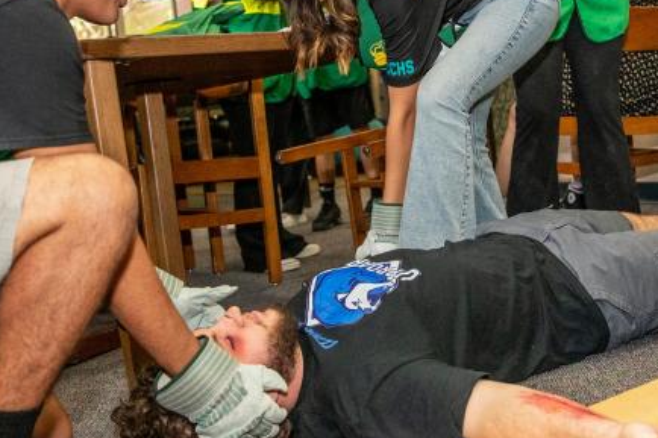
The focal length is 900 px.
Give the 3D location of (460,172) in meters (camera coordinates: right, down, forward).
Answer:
(0.31, -0.11, 2.11)

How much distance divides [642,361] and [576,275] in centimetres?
24

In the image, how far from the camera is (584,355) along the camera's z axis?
6.37 feet

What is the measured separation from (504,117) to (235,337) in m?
1.67

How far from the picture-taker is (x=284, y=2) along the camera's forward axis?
2.25m

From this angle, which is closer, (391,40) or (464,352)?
(464,352)

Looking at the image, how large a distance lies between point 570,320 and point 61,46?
1.14 m

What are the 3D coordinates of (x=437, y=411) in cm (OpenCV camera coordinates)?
(18, 31, 146)

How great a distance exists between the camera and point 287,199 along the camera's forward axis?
15.4ft

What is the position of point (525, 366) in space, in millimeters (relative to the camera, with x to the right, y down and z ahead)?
(405, 302, 1839)

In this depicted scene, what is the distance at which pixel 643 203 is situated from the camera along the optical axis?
13.6 ft

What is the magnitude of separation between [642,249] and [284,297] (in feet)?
5.00

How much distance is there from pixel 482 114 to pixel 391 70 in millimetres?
275

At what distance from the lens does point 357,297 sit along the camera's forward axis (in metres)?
1.72

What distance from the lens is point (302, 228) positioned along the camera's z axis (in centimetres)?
514

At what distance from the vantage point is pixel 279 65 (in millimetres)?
2965

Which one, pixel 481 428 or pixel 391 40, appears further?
pixel 391 40

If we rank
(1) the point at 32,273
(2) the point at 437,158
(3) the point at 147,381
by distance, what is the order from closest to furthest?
(1) the point at 32,273 → (3) the point at 147,381 → (2) the point at 437,158

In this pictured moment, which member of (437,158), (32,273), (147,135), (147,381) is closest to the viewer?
(32,273)

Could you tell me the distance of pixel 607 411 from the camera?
1528 mm

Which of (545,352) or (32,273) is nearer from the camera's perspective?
(32,273)

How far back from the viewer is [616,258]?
1907 mm

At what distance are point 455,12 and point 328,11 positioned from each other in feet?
1.08
